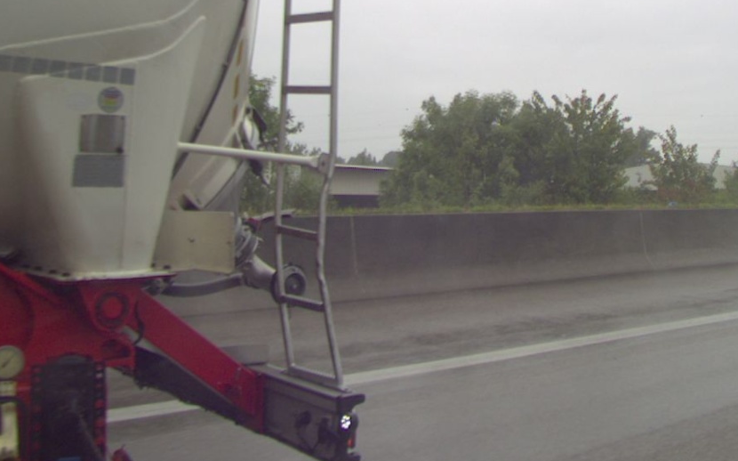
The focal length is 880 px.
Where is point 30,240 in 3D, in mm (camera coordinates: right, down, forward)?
(-1082, 30, 2842)

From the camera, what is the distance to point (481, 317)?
10.2 meters

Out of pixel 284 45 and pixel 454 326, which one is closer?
pixel 284 45

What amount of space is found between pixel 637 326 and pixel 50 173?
7.82 meters

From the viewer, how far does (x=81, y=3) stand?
258 cm

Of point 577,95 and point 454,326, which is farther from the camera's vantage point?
point 577,95

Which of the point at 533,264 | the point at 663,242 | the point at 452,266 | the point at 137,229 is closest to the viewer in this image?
the point at 137,229

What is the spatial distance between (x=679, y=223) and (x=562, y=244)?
3614 millimetres

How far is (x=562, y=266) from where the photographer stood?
47.8 feet

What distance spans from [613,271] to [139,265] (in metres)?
13.2

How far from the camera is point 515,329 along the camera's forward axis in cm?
921

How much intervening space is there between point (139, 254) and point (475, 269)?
10647 millimetres

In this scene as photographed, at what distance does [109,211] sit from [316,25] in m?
1.16

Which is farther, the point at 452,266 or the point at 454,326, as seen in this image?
the point at 452,266

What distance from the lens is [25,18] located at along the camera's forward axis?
247 centimetres

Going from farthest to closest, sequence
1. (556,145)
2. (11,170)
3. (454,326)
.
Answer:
(556,145), (454,326), (11,170)

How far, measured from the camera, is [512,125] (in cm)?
2684

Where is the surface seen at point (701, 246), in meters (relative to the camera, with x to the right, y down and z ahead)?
(6.59, 0.31, 17.44)

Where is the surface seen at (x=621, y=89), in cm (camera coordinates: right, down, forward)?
(791, -425, 2744)

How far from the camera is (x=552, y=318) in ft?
32.5

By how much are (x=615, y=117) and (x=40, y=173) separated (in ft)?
82.6

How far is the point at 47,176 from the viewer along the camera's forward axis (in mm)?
2771

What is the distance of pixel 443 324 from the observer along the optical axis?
31.2 feet
